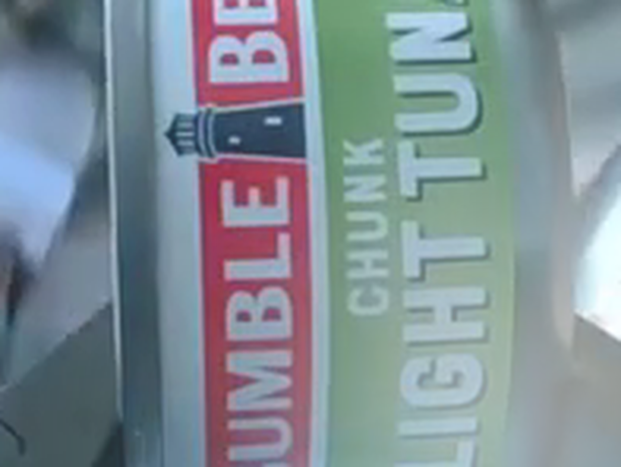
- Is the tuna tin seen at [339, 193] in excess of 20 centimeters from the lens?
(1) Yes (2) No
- (2)
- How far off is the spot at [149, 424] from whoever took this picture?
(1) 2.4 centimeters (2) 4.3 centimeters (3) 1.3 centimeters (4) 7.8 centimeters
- (4)
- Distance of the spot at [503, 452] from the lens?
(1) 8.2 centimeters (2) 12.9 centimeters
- (1)
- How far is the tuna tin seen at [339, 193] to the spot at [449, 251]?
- 0.9 centimeters
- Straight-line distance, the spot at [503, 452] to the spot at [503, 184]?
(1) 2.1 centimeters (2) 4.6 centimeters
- (1)
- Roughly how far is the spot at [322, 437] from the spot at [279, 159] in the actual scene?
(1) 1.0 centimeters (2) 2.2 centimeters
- (2)
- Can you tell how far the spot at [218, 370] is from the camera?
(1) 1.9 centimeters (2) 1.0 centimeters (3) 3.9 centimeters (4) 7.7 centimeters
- (4)
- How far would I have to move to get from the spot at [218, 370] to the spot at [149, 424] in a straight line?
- 0.7 centimeters
